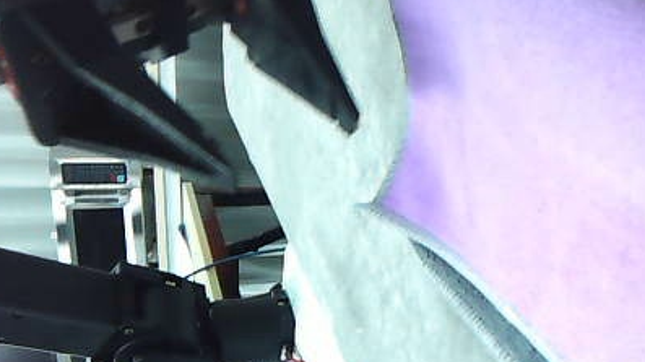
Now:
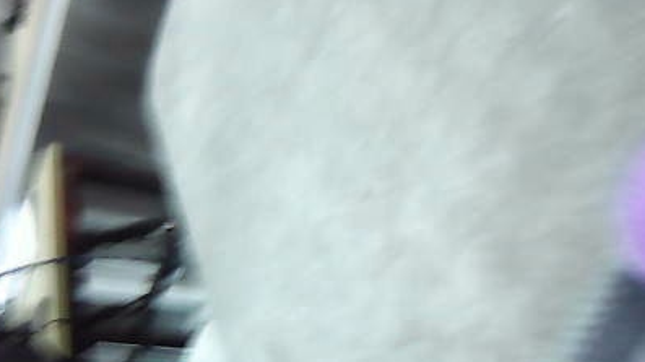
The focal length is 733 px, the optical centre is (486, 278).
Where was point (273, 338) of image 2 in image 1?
[314, 224]
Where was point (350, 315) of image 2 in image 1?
[341, 181]
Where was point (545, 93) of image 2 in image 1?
out of view
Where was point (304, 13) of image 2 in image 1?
out of view
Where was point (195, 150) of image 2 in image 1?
[256, 126]
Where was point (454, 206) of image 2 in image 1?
[365, 79]
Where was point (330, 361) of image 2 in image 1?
[339, 217]
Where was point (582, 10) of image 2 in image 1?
out of view
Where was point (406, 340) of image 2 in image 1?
[364, 176]
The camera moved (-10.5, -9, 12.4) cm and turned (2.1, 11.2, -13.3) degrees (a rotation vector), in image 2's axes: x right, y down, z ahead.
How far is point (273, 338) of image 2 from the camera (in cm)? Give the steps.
In image 1: (314, 224)
Lens distortion: small
Without the rotation = (314, 224) rotated by (-2.1, -11.2, 13.3) degrees = (171, 190)
Disparity in y = 190 - 338 = -148 px
Pixels from centre = 190 - 278 = -88 px
Depth = (focal length * move down - pixels from centre * move ahead) / disparity = (733 * (-9) - (-88) * 12.4) / (-148) = (-6597 - (-1091.2)) / (-148) = -5505.8 / (-148) = 37.2 cm
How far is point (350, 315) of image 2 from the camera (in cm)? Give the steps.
In image 1: (341, 181)
Lens distortion: small
Without the rotation = (341, 181) rotated by (-2.1, -11.2, 13.3) degrees = (212, 154)
Disparity in y = 154 - 315 = -161 px
Pixels from centre = 154 - 278 = -124 px
Depth = (focal length * move down - pixels from centre * move ahead) / disparity = (733 * (-9) - (-124) * 12.4) / (-161) = (-6597 - (-1537.6)) / (-161) = -5059.4 / (-161) = 31.4 cm
